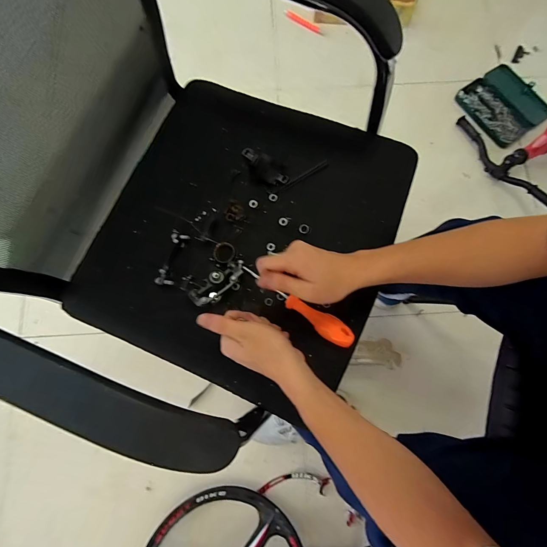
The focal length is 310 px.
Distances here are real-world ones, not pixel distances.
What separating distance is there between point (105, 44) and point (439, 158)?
957 mm

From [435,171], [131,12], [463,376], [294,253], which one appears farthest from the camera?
[435,171]

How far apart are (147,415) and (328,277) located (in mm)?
218

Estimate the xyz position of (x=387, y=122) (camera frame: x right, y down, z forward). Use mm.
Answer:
(405, -536, 1079)

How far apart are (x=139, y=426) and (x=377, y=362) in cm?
65.9

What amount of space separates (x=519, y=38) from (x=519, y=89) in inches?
8.36

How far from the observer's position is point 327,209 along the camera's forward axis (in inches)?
19.10

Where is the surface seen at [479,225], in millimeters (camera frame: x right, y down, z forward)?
(244, -57, 362)

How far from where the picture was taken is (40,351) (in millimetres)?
258

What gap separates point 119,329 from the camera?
468 millimetres

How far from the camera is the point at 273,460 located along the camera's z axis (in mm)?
806

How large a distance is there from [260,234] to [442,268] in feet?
0.849

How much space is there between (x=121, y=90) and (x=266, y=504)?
37.16 inches

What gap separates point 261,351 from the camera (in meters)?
0.333

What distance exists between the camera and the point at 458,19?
3.481 ft

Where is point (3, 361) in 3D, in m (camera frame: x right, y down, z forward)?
(-0.215, 0.069, 0.246)

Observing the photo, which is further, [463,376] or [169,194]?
[463,376]

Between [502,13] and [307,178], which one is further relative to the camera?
[502,13]

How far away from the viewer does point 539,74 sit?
102.8 cm

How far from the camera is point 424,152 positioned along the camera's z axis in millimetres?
998

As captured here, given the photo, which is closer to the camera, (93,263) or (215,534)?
(93,263)

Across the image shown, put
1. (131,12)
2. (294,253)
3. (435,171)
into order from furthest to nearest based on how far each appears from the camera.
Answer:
(435,171), (131,12), (294,253)

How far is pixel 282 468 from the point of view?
0.809m
